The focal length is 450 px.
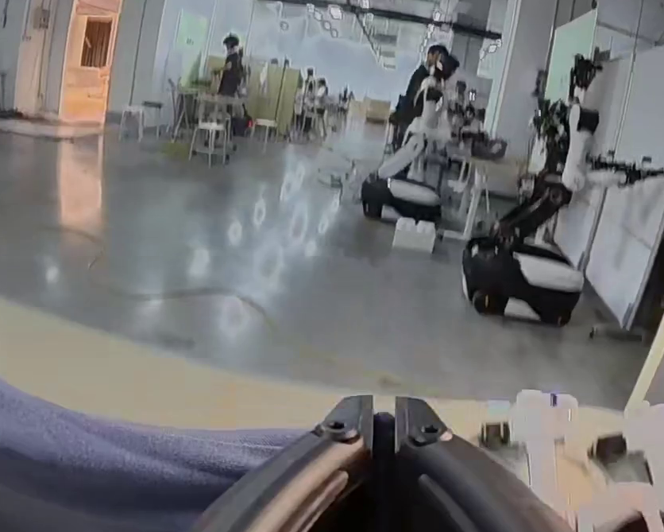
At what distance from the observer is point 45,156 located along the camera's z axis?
415.7cm

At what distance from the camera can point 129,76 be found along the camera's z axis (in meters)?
6.009

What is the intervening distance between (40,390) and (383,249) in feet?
8.955

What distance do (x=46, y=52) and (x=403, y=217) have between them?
6.486m

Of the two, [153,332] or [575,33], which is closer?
[153,332]

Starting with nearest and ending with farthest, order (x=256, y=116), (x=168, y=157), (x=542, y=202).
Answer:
(x=542, y=202), (x=168, y=157), (x=256, y=116)

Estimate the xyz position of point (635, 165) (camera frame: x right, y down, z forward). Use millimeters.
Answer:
(1583, -491, 1958)

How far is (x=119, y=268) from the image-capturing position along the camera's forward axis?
7.474 feet

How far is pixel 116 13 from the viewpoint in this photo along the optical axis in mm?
5753

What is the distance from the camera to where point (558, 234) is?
358.0 centimetres

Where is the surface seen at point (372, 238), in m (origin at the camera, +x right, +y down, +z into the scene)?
(0.311, -0.204, 3.432)

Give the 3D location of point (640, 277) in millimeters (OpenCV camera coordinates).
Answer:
(1719, 111, 2140)

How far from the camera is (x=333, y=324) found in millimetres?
2145

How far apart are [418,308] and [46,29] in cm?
718.7

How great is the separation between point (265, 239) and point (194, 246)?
0.518 metres

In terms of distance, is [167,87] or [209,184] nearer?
[209,184]

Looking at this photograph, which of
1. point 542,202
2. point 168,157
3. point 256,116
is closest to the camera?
point 542,202

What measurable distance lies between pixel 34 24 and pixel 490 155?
6872mm

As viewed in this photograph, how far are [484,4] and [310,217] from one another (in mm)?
4750

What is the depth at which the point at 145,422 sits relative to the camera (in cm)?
72.2

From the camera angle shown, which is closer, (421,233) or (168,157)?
(421,233)

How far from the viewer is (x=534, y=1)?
14.749 ft

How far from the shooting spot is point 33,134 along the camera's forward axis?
4.990m
